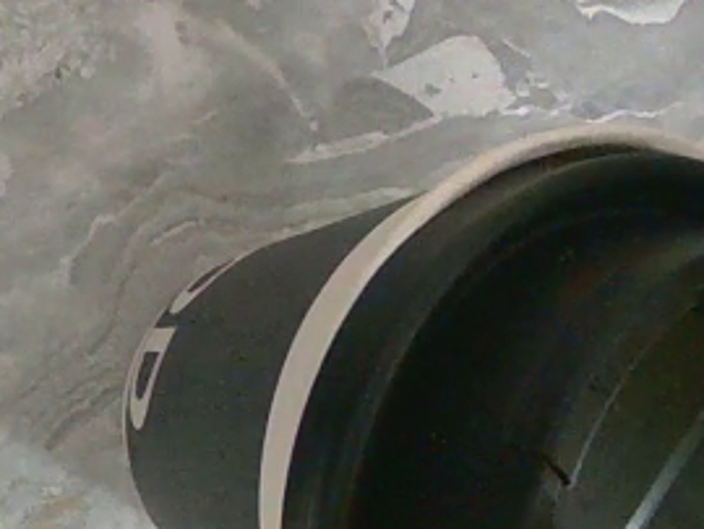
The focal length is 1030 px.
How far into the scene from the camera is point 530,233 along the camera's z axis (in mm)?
108

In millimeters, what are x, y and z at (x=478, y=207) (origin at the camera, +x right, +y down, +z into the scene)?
(13, -6, 106)

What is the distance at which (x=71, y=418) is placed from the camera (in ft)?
0.656

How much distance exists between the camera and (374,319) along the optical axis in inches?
3.99

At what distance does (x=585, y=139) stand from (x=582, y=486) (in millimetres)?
42

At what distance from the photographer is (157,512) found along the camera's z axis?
18.2cm

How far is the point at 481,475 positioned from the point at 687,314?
0.087 ft

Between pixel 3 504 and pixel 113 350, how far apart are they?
34 millimetres

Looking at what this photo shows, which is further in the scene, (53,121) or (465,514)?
(53,121)

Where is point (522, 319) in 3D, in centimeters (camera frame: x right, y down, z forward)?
(1.7, 0.5, 9.9)

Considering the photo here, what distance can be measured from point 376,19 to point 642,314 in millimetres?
153

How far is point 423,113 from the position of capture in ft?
0.784

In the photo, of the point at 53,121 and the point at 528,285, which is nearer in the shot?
the point at 528,285

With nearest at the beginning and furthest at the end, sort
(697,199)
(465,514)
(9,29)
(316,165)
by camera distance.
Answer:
(465,514) → (697,199) → (9,29) → (316,165)

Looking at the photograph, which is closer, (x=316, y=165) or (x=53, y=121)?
(x=53, y=121)

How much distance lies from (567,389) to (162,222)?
0.437ft

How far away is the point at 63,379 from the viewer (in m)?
0.199

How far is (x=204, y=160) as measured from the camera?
214 mm

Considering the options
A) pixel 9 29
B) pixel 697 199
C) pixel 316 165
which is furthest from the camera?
pixel 316 165

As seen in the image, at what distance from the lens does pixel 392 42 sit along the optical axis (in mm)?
236

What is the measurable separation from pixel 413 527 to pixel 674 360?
0.030 metres

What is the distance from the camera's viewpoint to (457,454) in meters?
0.094

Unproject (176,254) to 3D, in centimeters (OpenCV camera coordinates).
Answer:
(-3.5, -0.2, 21.0)
